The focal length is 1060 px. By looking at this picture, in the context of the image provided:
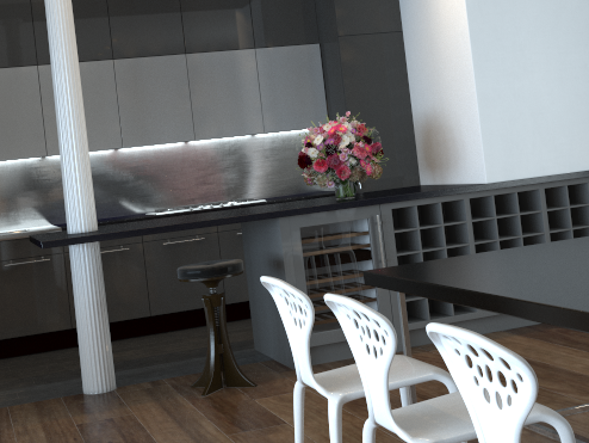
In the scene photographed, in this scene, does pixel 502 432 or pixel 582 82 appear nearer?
pixel 502 432

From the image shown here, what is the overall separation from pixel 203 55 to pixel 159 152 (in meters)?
0.92

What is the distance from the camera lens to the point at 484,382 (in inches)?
93.8

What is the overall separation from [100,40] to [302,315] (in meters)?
5.35

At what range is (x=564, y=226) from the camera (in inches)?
271

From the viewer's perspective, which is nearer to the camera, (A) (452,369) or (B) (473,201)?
(A) (452,369)

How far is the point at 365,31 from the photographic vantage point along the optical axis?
8713mm

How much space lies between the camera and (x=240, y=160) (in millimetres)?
9223

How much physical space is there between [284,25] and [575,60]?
2966mm

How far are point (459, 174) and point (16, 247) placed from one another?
334cm

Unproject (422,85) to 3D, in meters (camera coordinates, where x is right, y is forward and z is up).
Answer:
(0.89, 7.24, 0.94)

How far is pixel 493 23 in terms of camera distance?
6556 mm

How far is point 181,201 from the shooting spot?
9.07 meters

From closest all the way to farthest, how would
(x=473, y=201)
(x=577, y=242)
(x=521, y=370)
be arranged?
(x=521, y=370), (x=577, y=242), (x=473, y=201)

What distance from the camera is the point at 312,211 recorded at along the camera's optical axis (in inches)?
245

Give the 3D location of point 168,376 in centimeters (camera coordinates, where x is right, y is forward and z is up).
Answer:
(-76, 653, -93)

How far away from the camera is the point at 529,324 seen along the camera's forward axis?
6802mm

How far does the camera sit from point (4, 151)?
8.26 meters

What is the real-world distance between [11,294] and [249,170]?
238cm

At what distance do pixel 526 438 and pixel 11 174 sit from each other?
5.52 meters

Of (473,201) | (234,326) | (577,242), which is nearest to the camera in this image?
(577,242)

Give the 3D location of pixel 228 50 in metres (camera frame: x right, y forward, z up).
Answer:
(-0.56, 8.80, 1.43)

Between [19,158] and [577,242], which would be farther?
[19,158]
